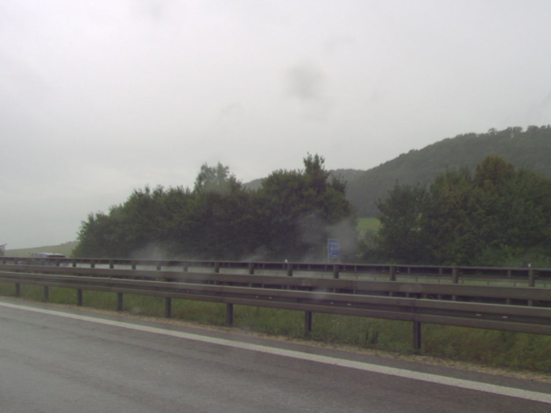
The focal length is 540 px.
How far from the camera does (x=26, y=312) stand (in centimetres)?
1246

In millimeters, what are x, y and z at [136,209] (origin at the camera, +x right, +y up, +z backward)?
(-17718, -439, -69433)

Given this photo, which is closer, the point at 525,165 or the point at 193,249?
the point at 525,165

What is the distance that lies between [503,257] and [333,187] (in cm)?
1921

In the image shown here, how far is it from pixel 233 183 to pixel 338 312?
60.5 m

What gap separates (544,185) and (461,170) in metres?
8.01

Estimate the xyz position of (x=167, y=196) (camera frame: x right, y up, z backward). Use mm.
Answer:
(-13546, 1160, -67851)

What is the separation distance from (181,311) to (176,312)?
0.72 ft

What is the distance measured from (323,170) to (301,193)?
9.76 metres

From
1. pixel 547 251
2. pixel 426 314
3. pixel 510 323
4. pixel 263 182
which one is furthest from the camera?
pixel 263 182

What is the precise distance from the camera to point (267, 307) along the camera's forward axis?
29.6 ft

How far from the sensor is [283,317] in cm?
1007

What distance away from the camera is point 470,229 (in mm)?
50275

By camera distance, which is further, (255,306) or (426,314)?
(255,306)

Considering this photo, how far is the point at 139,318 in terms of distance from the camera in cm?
1158

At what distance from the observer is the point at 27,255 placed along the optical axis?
20265 mm

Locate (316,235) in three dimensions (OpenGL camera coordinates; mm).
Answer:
(4259, -2969, -55532)

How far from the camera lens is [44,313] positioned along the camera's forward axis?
12383 millimetres

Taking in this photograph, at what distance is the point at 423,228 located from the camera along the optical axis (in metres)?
54.3

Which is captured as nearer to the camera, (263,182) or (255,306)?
(255,306)

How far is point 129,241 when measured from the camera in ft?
223

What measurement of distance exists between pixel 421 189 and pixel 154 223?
109 feet

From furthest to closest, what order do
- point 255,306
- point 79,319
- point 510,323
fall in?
point 79,319
point 255,306
point 510,323
